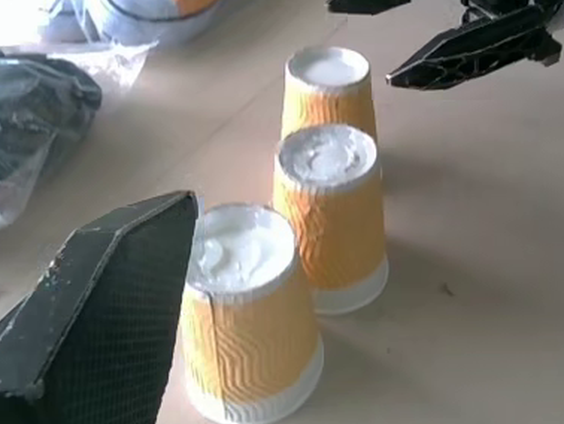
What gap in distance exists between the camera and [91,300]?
0.226ft

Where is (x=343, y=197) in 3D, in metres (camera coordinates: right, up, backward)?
(0.030, 0.007, -0.284)

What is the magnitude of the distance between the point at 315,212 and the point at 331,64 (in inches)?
4.50

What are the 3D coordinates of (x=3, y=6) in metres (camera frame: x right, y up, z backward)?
(-0.275, 0.204, -0.601)

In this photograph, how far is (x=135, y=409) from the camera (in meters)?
0.078

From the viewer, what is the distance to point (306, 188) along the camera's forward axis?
282mm

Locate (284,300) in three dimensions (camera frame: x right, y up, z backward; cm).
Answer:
(0.1, -3.6, -24.7)

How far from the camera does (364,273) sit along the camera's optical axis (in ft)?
1.036

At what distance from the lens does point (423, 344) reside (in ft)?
0.990

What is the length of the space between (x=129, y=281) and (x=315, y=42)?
19.46 inches

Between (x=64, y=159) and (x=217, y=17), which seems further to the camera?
(x=217, y=17)

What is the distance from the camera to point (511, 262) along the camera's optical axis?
334mm

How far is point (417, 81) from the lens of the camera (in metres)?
0.299

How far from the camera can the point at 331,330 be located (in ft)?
1.030

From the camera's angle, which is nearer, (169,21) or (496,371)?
(496,371)

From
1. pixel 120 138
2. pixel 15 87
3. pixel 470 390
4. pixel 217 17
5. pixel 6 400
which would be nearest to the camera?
pixel 6 400

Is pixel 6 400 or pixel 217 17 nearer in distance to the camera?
pixel 6 400

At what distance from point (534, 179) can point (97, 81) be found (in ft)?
1.076

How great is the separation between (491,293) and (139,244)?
0.278m

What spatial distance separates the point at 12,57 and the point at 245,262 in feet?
0.892

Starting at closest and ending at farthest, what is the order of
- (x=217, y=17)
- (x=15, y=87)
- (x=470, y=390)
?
(x=470, y=390) < (x=15, y=87) < (x=217, y=17)

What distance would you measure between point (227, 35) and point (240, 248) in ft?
1.191

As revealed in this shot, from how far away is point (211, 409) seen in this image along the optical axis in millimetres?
279
